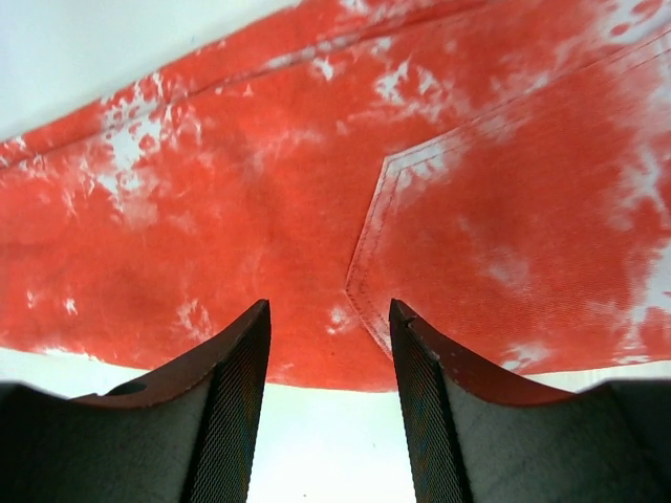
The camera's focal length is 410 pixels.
(1) Please compare the point at 154,155 and the point at 408,293 and say which is nearer to the camera.
Solution: It's the point at 408,293.
(2) What's the depth of the point at 303,169 in this frame (cm)?
Solution: Somewhere near 23.0cm.
(3) From the camera's viewpoint, is the point at 586,330 closer in than the point at 225,168?
Solution: Yes
(4) What's the depth to the point at 419,210 (cm)?
Solution: 20.0cm.
(5) Range to the point at 66,377 (cm)?
Solution: The point at 66,377 sits about 37.9cm away.
(6) Roughly how far is the point at 225,168 from the point at 419,210 in the actual scene (cm)?
Solution: Looks like 12.1cm.
